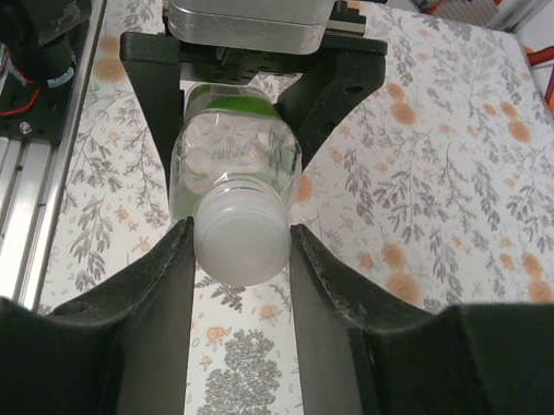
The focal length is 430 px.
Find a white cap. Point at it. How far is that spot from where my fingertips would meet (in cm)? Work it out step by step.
Where the fingertips would meet: at (244, 232), depth: about 14.9 cm
White cap: at (240, 228), depth: about 13.9 cm
Ahead = object depth - fingertip depth = 13.9 - 14.9 = -1.0 cm
Right of the fingertips: about -0.1 cm
Down from the fingertips: about -0.3 cm
Total distance = sqrt(ahead^2 + right^2 + down^2) = sqrt((-1.0)^2 + (-0.1)^2 + (-0.3)^2) = 1.0 cm
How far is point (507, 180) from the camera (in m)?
0.609
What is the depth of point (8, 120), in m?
0.456
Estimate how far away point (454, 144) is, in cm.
61.6
